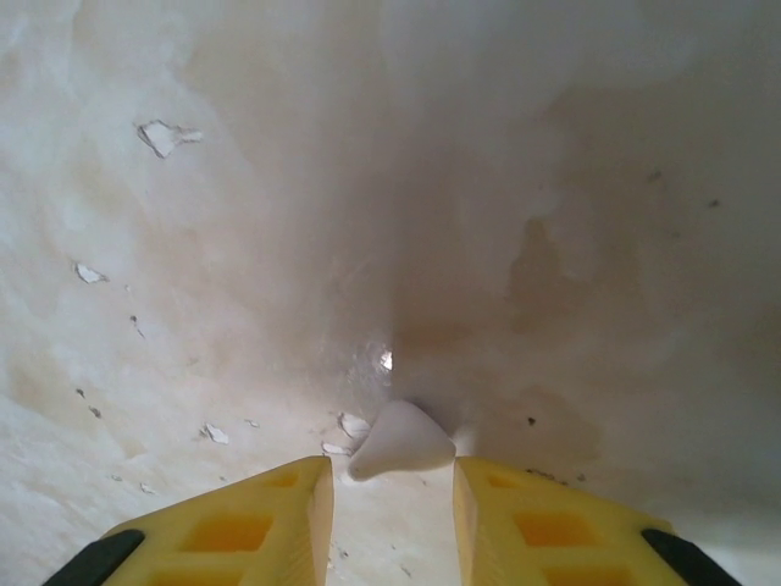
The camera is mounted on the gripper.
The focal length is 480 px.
How far is the earbud at (x=400, y=442) from the end effector fingertips?
Answer: 8 millimetres.
